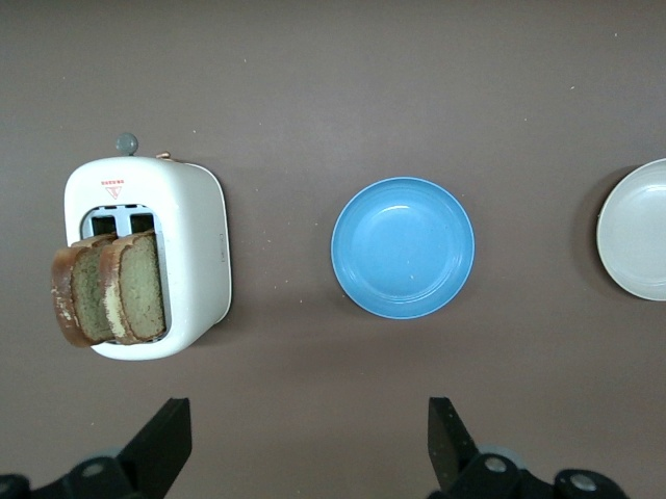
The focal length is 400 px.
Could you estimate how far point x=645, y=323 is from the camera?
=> about 0.589 m
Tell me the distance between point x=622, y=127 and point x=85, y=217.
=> about 0.691 m
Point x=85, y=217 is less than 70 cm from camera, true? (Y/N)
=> Y
